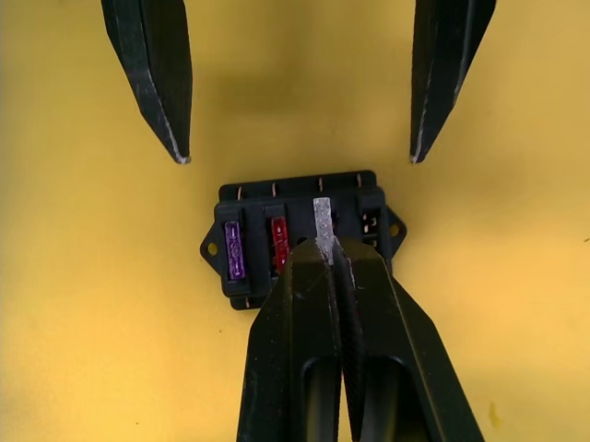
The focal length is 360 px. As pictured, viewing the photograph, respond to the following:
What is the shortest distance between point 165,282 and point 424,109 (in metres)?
0.120

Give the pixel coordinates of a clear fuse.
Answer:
(324, 222)

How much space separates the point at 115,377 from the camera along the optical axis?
0.150 metres

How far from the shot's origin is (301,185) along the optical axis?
0.478 feet

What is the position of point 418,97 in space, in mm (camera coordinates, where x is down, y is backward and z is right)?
(-34, -102, 34)

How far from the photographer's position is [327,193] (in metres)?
0.140

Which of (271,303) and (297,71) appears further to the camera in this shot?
(297,71)

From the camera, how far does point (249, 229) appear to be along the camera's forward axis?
139 millimetres

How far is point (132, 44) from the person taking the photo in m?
0.092

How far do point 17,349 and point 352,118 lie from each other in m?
0.175

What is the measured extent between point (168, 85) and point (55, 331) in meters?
0.119

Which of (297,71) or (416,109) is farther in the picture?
(297,71)

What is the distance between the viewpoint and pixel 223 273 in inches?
5.48

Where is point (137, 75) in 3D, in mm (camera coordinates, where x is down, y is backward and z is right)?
(-37, -95, -42)

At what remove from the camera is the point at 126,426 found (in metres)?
0.149

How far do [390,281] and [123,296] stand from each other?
0.123 m

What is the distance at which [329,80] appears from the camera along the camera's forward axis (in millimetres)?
159

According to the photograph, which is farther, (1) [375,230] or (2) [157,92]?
(1) [375,230]
